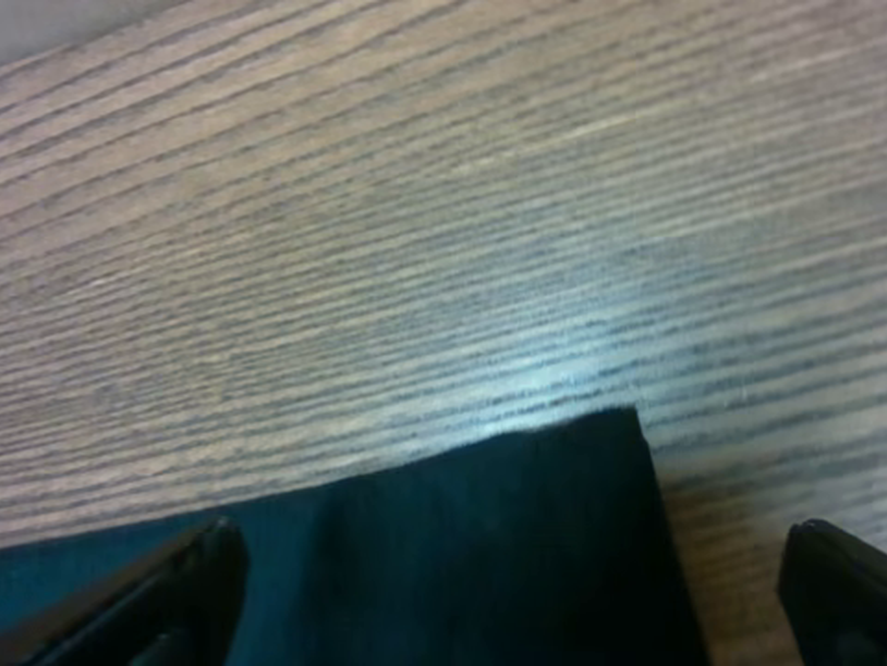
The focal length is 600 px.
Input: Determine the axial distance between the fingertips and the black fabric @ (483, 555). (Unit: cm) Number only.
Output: 2.1
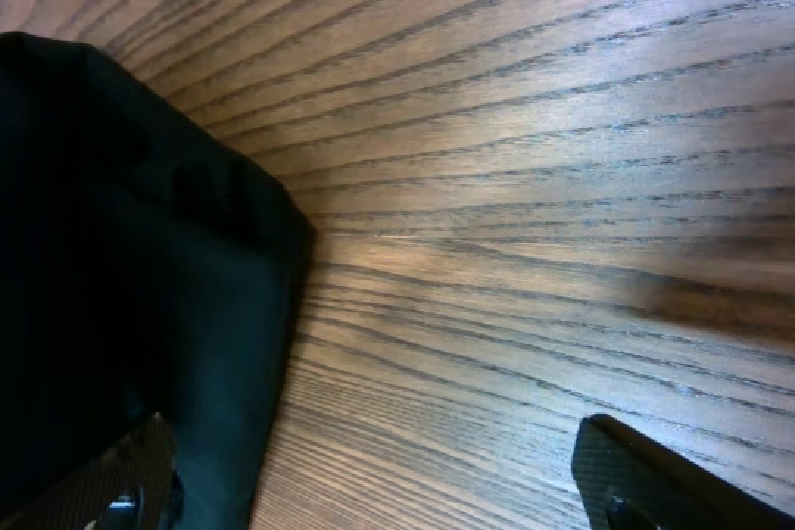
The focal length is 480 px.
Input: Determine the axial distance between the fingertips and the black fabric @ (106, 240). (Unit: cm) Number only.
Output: 6.9
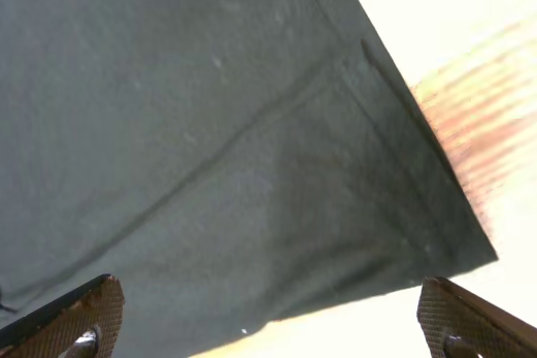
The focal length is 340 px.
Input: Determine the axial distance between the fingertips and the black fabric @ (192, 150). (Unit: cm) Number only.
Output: 13.2
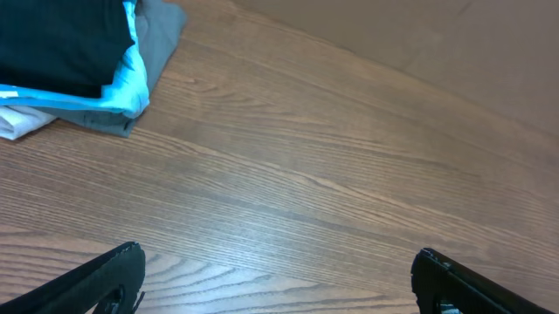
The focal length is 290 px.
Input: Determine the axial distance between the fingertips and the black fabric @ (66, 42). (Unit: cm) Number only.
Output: 23.8
